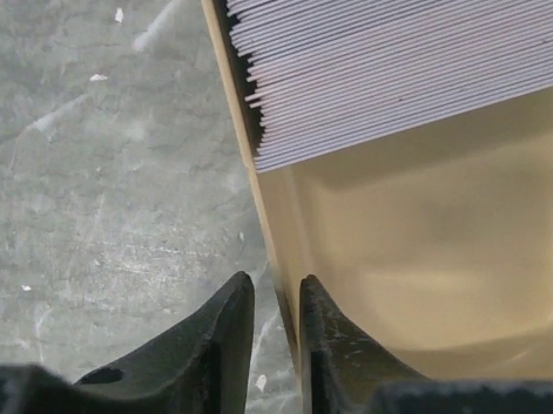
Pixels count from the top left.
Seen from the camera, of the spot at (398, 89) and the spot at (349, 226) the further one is the spot at (349, 226).
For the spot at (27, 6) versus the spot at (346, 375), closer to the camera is the spot at (346, 375).
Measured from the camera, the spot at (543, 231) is 17.0 centimeters away.
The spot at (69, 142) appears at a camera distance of 17.4 centimeters.
